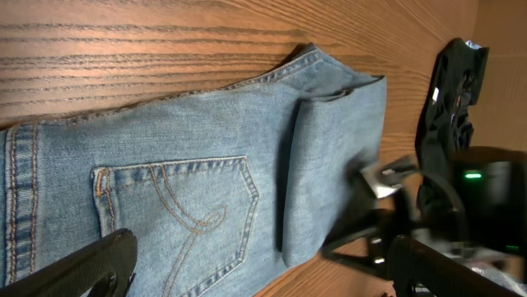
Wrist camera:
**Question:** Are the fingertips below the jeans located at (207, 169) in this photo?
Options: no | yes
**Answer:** yes

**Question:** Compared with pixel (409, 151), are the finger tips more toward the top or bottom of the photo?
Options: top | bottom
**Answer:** bottom

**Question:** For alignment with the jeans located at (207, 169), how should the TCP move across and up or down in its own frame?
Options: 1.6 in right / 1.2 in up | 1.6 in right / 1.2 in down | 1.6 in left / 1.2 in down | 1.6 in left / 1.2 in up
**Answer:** 1.6 in left / 1.2 in down

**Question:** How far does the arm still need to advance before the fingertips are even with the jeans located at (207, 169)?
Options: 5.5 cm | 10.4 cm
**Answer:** 10.4 cm

